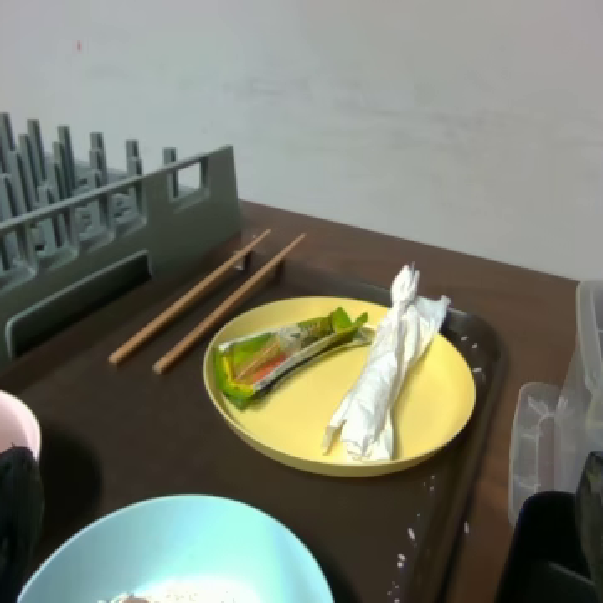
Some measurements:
Where does the blue bowl at (x=178, y=536) sit laterally compared with the fingertips in millimeters? Return JSON. Positive means right.
=> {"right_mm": -55}
Where does the napkin at (x=409, y=327) sit laterally compared with the fingertips in millimeters? Return JSON. Count right as positive.
=> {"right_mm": 79}
Where does the plate at (x=282, y=421) sit laterally compared with the fingertips in millimeters? Return JSON. Positive means right.
=> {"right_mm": -14}
Teleop check: in the wrist view, should I jog up or down to line up with the blue bowl at (x=178, y=536), and how far in millimeters? Return JSON. Use signs: + is up.
=> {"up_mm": -123}
Suppose you drive the end effector forward by 400 millimeters. Would you still come up short of the napkin at (x=409, y=327)? Return JSON.
=> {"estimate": false}
Along the tool's pointing axis, how far past the tip is the blue bowl at (x=178, y=536) in millimeters? Return JSON.
=> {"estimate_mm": 101}
